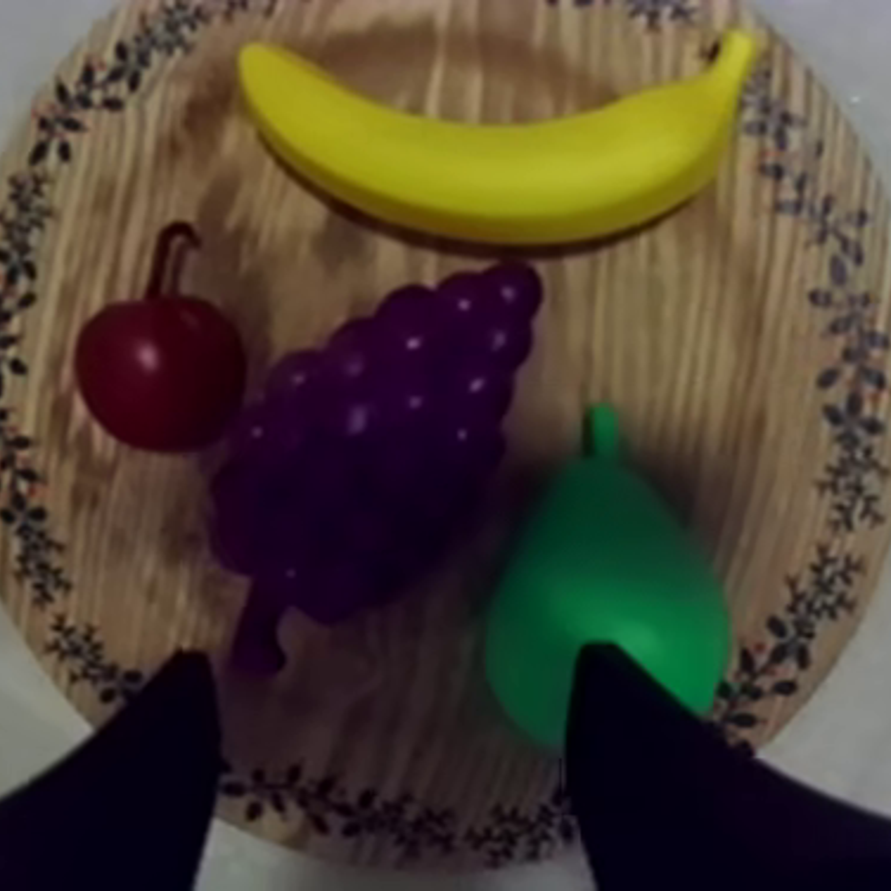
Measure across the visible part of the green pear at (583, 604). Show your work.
Physical span ~ 6.9 cm
Edge pixels: (483, 670), (692, 533)
Apparent span = sqrt((692 - 483)**2 + (670 - 533)**2) = 250 px
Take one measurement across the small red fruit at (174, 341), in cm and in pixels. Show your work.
Physical span ~ 5.0 cm
Edge pixels: (78, 383), (228, 318)
Apparent span = sqrt((228 - 78)**2 + (383 - 318)**2) = 163 px
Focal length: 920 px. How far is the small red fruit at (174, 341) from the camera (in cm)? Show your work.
Depth = focal length * physical span / apparent span = 920 * 5.0 / 163 = 28.2 cm
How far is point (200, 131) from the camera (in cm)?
29.7
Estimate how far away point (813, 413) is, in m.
0.256
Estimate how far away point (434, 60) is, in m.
0.278
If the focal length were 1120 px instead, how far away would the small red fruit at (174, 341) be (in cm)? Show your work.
Depth = focal length * physical span / apparent span = 1120 * 5.0 / 163 = 34.4 cm
